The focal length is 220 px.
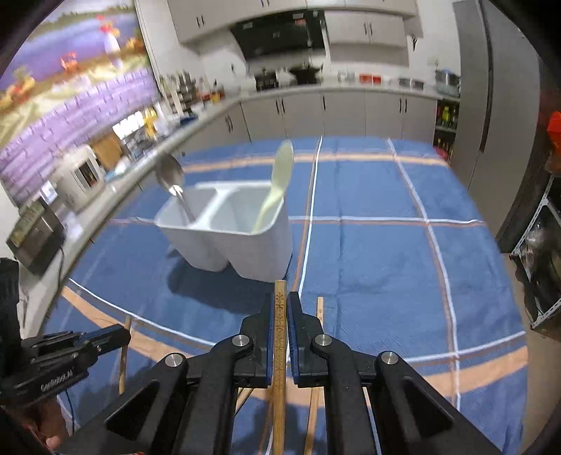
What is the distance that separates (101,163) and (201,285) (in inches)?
56.51

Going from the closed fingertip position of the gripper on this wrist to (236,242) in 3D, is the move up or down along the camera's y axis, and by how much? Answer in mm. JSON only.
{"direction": "up", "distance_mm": 37}

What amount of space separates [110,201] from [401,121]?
2.327m

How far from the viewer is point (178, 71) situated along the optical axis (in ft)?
5.081

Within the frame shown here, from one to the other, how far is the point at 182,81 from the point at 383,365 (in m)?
2.578

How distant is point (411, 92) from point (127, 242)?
2310 millimetres

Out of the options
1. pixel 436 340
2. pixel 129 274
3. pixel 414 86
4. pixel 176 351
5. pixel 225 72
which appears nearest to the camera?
pixel 436 340

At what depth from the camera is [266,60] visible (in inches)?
70.43

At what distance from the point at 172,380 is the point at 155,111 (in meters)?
2.082

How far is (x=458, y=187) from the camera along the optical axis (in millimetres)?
307

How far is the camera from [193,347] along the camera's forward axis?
21.3cm

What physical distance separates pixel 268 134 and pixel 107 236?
1.992 metres

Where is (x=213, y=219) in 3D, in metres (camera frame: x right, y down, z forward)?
(-0.067, -0.024, 0.218)

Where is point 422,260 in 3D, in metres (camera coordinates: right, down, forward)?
(0.186, 0.024, 0.230)

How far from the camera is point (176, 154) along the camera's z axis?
1075 millimetres

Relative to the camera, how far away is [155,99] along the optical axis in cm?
136.6

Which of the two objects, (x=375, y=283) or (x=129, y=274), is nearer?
(x=375, y=283)

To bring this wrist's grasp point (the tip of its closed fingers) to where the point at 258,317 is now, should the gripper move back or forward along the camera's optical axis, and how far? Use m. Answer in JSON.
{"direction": "back", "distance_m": 0.033}

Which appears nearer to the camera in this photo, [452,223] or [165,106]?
[452,223]

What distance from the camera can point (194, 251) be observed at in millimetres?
251

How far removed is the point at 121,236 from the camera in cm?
39.7

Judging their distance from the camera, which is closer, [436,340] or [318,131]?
[436,340]

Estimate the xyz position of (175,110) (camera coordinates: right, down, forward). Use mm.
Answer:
(-965, -1253, 1591)

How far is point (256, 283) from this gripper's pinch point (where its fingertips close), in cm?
13.4

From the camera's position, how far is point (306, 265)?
0.865 ft

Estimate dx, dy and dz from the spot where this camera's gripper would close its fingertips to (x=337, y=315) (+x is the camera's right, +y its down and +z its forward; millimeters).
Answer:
(63, 41, 83)

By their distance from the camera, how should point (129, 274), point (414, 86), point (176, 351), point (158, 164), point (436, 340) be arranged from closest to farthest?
point (436, 340) < point (176, 351) < point (158, 164) < point (129, 274) < point (414, 86)
